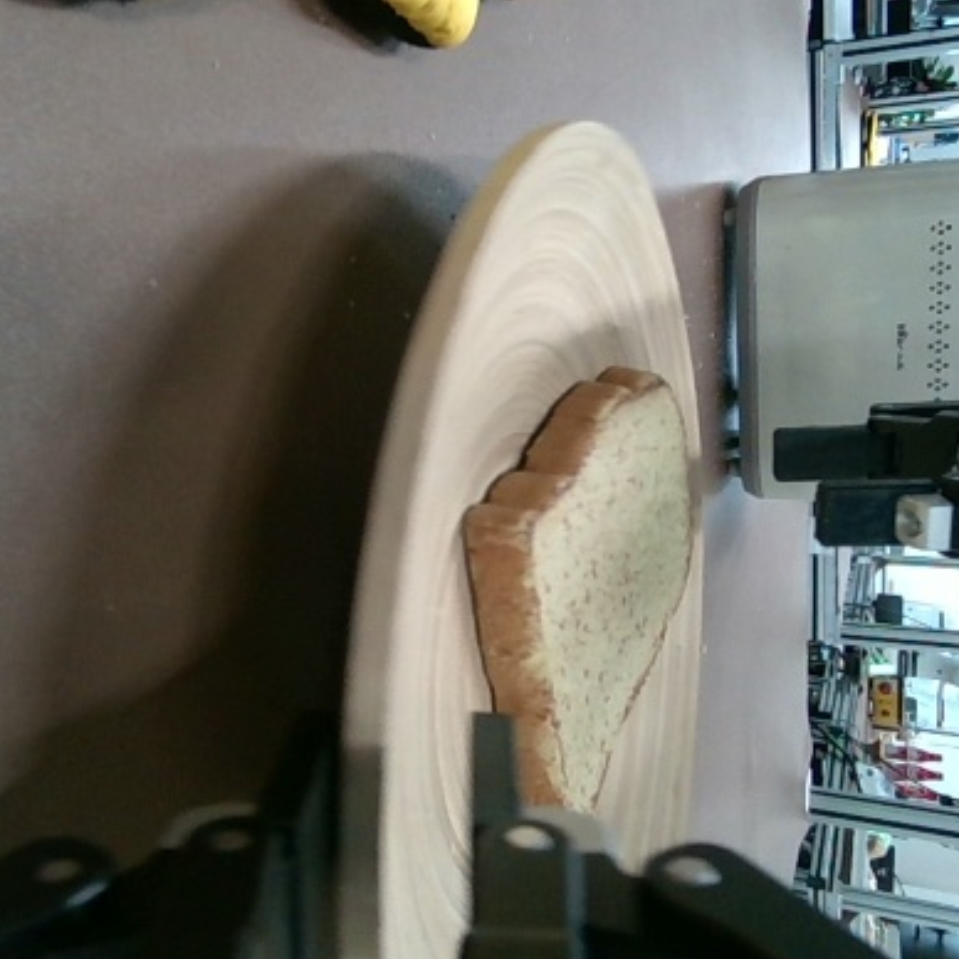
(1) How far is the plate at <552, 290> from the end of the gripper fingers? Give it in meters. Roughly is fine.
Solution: 0.14 meters in a straight line.
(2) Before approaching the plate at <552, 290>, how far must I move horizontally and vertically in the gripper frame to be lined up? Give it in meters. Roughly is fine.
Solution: The gripper should go 0.03 meters right and 0.09 meters up.
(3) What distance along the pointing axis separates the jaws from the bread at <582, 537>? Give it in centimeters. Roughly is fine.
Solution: I'd say 9 centimeters.
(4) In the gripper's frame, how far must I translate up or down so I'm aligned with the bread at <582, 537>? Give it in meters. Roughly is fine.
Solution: Move 0.03 meters up.
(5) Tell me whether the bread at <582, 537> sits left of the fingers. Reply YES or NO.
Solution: NO
